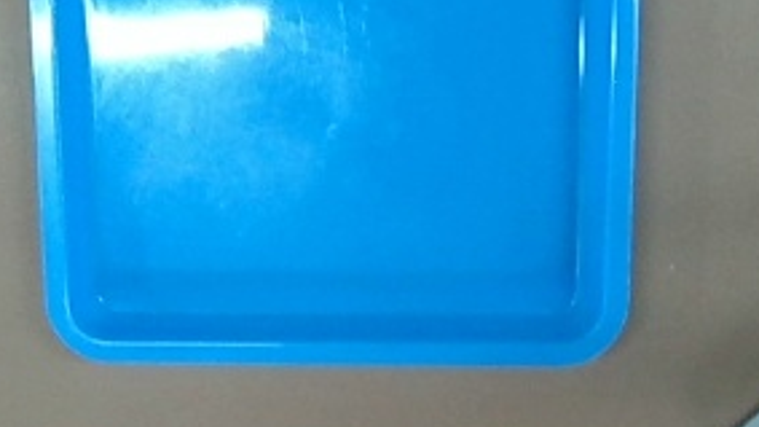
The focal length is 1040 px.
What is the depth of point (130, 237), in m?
0.620
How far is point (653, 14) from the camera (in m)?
0.584
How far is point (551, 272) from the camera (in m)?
0.610
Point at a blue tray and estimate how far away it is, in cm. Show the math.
Position in the image: (336, 111)
Opposite edges: (38, 123), (634, 123)
Apparent span = 634 - 38 = 596 px
Physical span ≈ 33.1 cm
Depth = focal length · physical span / apparent span = 1040 · 33.1 / 596 = 57.8 cm
